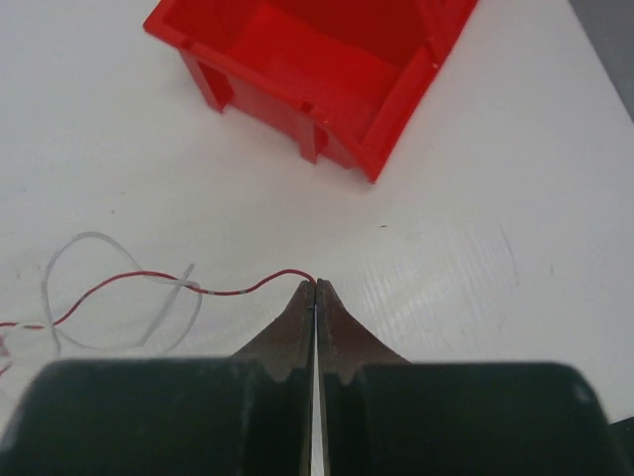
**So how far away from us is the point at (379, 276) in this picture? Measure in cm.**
~29 centimeters.

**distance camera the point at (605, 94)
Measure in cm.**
~31 centimeters.

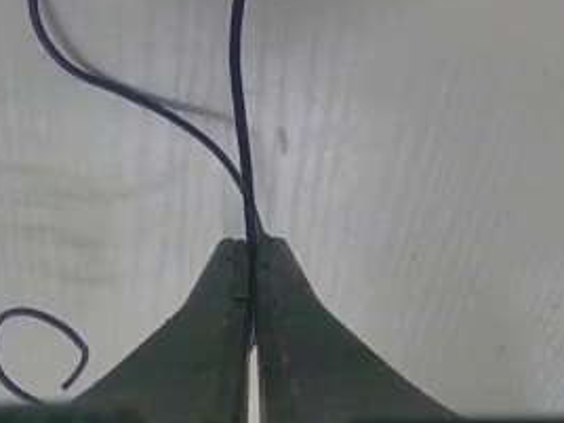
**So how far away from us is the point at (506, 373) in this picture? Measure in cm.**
~26 centimeters.

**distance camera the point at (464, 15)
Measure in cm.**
~17 centimeters.

